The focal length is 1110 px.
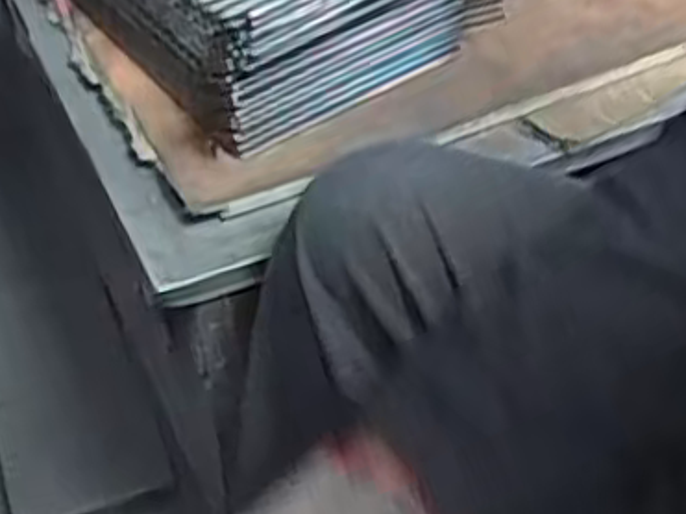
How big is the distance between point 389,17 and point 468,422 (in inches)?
15.30

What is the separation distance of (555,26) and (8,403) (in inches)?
25.95

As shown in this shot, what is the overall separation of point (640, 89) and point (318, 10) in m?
0.234

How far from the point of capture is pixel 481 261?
1.738 feet

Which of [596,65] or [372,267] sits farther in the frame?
[596,65]

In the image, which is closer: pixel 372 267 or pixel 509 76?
pixel 372 267

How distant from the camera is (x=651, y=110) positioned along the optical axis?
749mm

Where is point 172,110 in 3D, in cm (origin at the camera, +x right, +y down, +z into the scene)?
(-10.8, -9.3, 71.1)

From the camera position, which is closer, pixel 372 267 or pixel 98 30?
pixel 372 267

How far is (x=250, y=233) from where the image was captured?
2.200ft

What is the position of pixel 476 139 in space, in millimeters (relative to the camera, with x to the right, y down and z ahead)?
(87, -77, 729)

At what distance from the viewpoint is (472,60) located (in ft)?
2.531

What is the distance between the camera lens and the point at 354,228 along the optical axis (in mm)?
563

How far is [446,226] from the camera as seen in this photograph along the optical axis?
0.549m

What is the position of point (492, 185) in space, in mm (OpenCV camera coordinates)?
(77, -36, 569)

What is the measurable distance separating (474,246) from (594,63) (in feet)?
0.981

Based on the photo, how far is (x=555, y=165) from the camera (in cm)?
72.4

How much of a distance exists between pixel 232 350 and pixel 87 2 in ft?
0.873

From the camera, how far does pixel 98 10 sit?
2.460 feet

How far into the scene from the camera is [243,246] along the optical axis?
0.666 metres

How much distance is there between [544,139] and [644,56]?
0.112 meters
